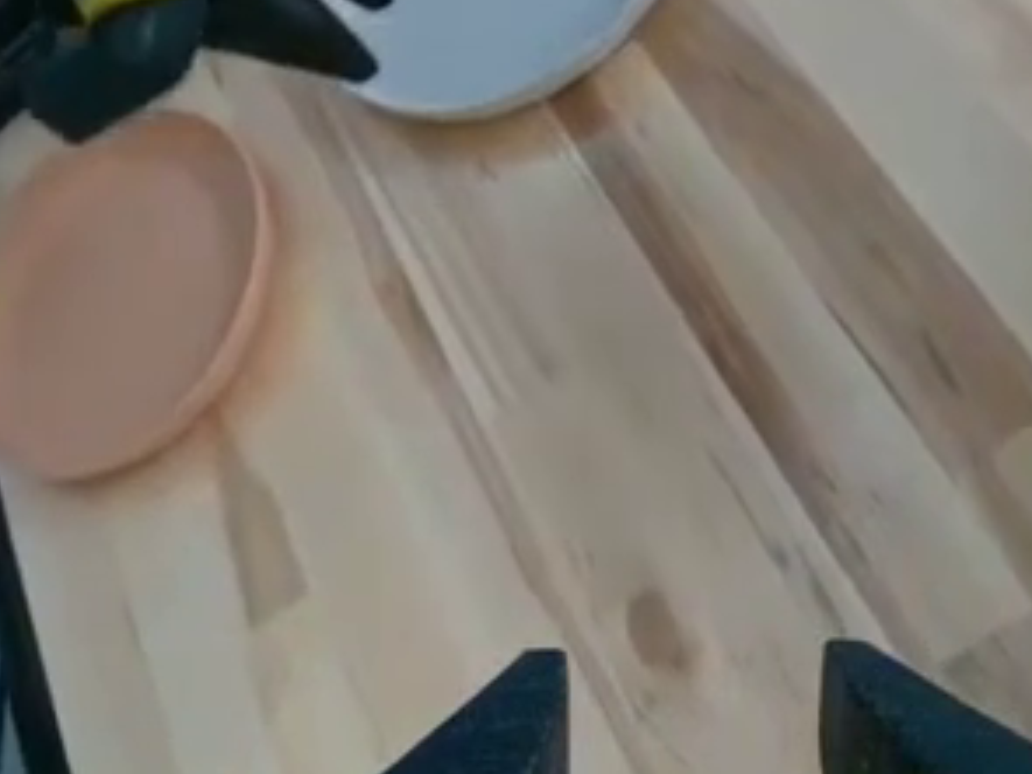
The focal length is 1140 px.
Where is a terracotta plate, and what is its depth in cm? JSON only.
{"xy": [113, 285], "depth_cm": 54.7}
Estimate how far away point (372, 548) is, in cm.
44.8
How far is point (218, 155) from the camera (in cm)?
52.9
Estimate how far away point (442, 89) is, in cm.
50.0
